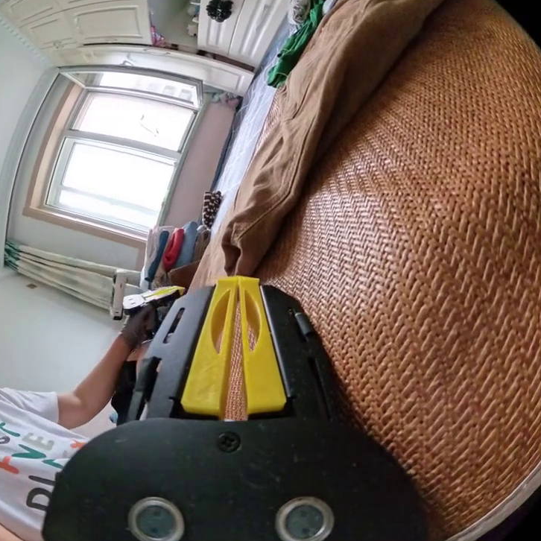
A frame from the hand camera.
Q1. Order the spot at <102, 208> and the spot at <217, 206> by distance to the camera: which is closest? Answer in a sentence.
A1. Out of the spot at <102, 208> and the spot at <217, 206>, closest to the camera is the spot at <217, 206>.

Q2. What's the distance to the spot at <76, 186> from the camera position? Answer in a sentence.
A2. Along the camera's viewing axis, the spot at <76, 186> is 174 cm out.

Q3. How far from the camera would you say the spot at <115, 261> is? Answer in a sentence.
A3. In this image, the depth of the spot at <115, 261> is roughly 189 cm.

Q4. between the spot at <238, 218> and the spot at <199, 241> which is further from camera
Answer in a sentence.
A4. Depth comparison of the spot at <238, 218> and the spot at <199, 241>: the farther is the spot at <199, 241>.

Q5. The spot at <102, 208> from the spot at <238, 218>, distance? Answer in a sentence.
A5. Measured in 3D, the distance from the spot at <102, 208> to the spot at <238, 218> is 271 cm.

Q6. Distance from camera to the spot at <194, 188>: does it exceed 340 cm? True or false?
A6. false

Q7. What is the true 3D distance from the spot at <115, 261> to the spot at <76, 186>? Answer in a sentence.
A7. distance from the spot at <115, 261> to the spot at <76, 186> is roughly 117 cm

